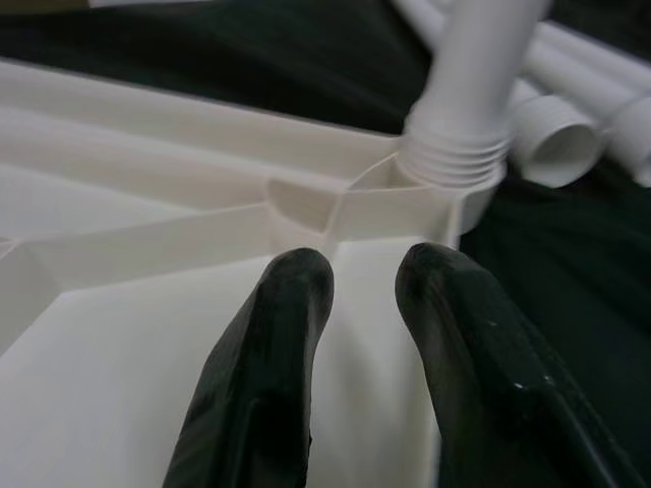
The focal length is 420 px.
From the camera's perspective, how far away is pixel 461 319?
66 millimetres

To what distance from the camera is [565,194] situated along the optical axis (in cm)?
21.9

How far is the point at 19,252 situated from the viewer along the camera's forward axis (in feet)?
0.52

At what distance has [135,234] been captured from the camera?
178mm

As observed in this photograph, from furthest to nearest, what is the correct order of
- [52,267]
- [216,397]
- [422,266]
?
[52,267]
[422,266]
[216,397]

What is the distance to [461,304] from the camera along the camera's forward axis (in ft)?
0.22

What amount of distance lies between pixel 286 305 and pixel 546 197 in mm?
190

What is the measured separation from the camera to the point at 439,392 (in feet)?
0.25

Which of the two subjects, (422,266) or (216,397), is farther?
(422,266)

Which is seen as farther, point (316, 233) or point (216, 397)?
point (316, 233)

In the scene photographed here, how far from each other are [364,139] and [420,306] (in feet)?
0.43

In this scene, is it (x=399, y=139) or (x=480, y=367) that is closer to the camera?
(x=480, y=367)

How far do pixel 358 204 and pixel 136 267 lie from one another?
10.2cm

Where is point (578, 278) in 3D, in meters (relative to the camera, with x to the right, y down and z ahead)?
(0.104, 0.015, 0.177)

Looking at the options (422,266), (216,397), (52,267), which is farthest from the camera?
(52,267)

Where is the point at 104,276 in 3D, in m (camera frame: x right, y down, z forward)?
(-0.097, 0.014, 0.173)

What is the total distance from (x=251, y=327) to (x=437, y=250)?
4.6 centimetres

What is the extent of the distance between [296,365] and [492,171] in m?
0.16

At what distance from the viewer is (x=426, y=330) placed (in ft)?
0.26

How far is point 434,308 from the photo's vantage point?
0.08 metres

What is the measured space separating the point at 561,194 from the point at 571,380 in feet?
0.61

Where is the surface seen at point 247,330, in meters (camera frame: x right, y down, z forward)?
(-0.014, 0.014, 0.066)

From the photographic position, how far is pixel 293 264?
0.09 m
